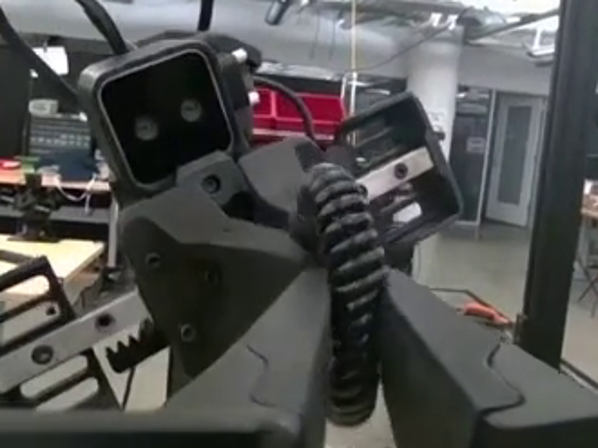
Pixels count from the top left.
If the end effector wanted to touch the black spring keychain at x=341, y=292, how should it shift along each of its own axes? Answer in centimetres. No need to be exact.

Left by 0 centimeters, up by 1 centimeter, back by 1 centimeter.

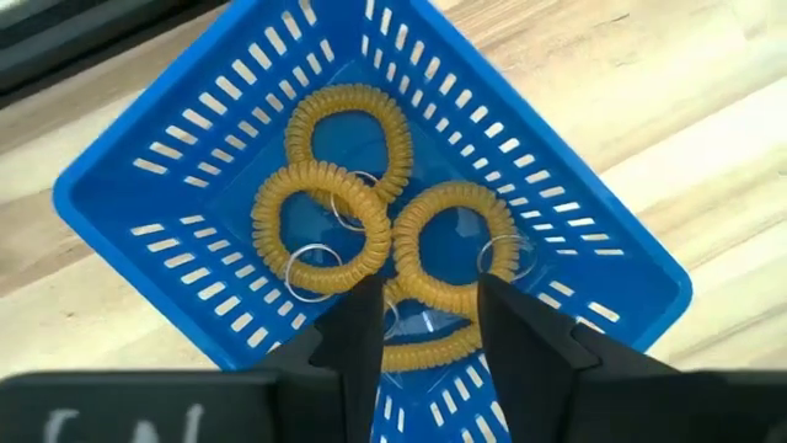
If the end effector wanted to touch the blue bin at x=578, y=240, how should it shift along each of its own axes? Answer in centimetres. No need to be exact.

Right by 5 centimeters, up by 0 centimeters, forward by 3 centimeters.

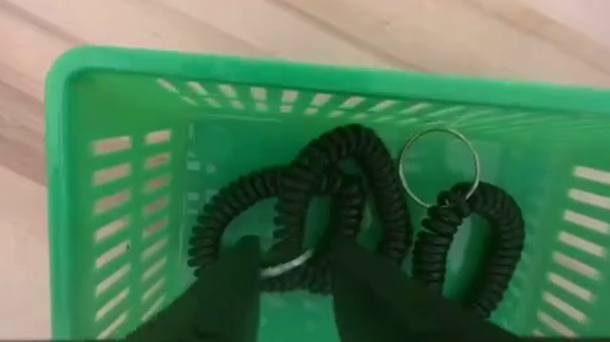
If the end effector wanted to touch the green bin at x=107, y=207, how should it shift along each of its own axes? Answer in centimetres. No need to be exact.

Left by 5 centimeters, up by 1 centimeter, back by 0 centimeters.

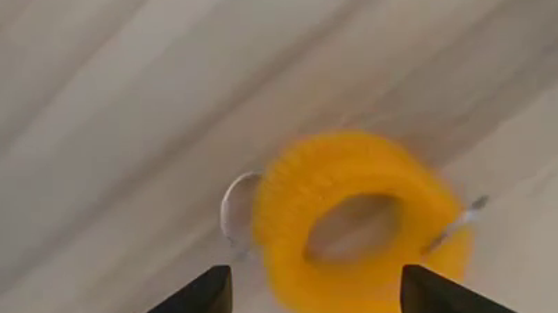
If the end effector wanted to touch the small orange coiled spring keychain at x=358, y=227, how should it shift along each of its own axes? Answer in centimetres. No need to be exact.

Right by 1 centimeter, up by 1 centimeter, forward by 2 centimeters.

